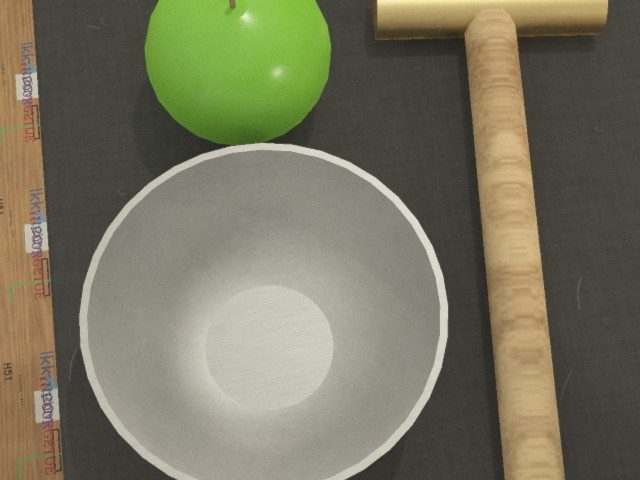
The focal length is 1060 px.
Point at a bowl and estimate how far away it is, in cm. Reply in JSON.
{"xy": [263, 317], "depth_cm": 47.4}
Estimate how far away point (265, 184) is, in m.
0.460
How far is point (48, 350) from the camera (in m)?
1.270
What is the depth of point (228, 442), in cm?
44.6
